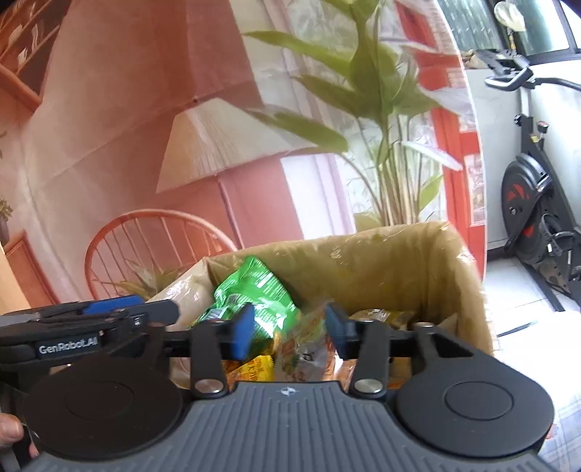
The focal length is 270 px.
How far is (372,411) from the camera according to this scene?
47 mm

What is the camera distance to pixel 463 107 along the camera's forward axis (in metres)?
0.376

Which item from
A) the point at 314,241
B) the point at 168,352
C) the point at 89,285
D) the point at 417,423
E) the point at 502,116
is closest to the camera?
the point at 417,423

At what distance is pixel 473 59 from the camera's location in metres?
0.900

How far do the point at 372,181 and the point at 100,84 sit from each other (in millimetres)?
528

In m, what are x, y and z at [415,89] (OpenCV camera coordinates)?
(0.214, -0.256, 0.368)

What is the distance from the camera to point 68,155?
388 millimetres

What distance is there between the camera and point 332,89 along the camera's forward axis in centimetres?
37.7

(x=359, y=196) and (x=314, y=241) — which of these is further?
(x=359, y=196)

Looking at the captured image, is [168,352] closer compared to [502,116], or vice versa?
[168,352]

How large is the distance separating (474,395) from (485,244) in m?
0.574

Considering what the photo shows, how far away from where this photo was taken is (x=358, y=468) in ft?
0.108

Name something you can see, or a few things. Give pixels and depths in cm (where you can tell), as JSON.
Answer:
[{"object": "exercise bike", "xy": [537, 203]}, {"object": "green packet", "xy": [254, 291], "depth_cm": 26.2}]

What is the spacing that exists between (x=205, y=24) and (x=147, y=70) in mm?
123

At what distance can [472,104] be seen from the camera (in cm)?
37.1

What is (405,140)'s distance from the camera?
398 millimetres

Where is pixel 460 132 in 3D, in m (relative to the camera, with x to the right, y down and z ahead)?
(0.315, -0.200, 0.395)

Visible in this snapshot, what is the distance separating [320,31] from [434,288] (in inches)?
15.99
